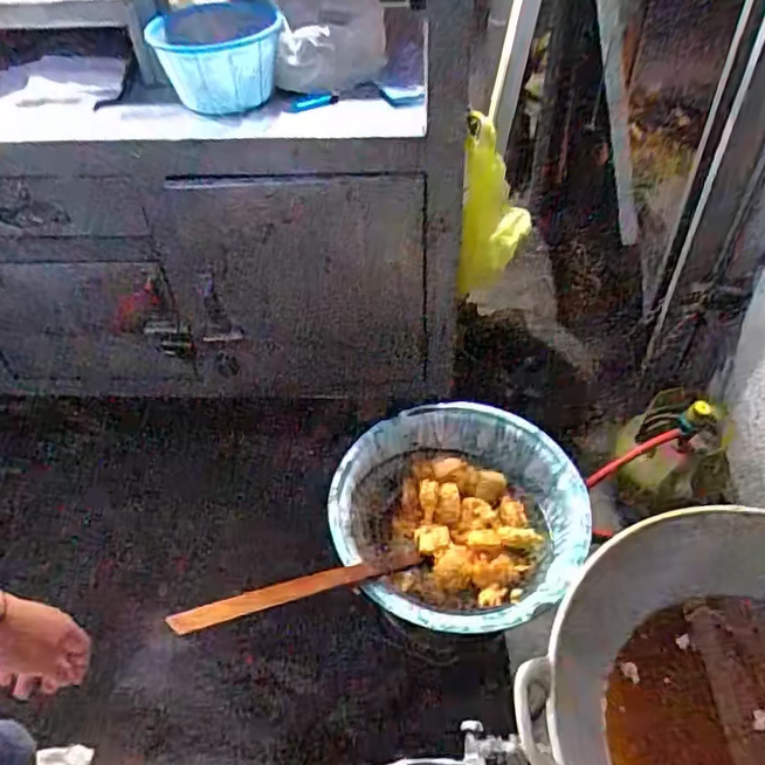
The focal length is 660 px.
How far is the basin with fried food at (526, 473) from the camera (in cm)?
107.8
